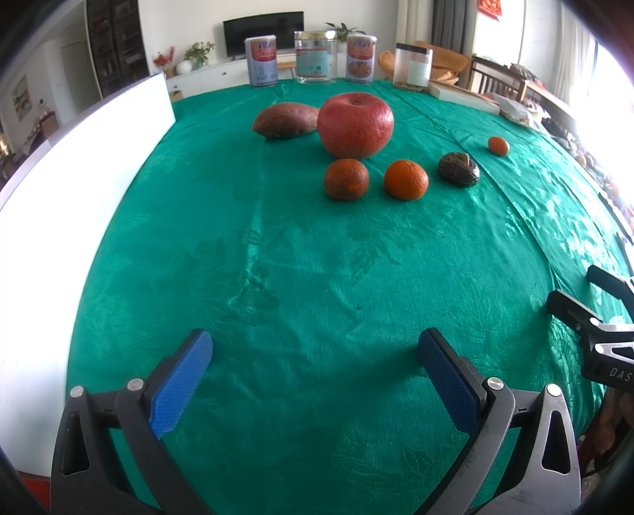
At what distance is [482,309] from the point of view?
0.118 meters

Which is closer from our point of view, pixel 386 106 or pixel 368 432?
pixel 368 432

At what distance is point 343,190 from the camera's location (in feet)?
0.523

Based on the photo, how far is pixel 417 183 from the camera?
0.518 ft

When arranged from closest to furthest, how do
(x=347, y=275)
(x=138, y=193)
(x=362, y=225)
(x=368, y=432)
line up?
(x=368, y=432) → (x=347, y=275) → (x=362, y=225) → (x=138, y=193)

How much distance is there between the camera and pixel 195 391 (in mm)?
96

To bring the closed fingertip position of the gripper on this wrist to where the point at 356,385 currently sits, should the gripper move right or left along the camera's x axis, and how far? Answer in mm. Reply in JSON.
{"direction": "right", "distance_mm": 19}

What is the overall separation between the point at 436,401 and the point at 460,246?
0.341 feet

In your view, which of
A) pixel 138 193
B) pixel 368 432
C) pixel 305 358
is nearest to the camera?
pixel 368 432

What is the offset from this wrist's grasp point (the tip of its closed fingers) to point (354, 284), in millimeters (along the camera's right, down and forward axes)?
(22, -23, 1)

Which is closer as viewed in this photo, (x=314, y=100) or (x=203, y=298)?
(x=203, y=298)

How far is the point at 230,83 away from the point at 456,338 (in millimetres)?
2918

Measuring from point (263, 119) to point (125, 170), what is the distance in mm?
161

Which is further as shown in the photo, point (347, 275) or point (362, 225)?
point (362, 225)

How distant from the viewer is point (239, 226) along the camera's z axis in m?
0.159

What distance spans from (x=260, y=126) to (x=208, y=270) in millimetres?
158

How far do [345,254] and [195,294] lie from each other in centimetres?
9.1

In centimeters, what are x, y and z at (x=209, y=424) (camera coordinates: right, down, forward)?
(-4.8, 7.4, 8.7)

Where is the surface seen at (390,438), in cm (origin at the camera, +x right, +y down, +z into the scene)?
(3.3, 7.7, 8.3)

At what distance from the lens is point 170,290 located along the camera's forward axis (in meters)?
0.129

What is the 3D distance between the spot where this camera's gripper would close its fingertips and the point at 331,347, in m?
0.022

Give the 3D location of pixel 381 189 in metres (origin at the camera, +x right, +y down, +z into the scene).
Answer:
(0.053, -0.058, 0.182)

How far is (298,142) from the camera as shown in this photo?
23.1 centimetres

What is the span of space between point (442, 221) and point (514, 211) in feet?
0.332

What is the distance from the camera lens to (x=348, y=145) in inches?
7.17

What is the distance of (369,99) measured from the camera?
0.174 metres

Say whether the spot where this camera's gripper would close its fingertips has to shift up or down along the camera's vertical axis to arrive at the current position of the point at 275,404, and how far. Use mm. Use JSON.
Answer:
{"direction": "down", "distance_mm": 28}
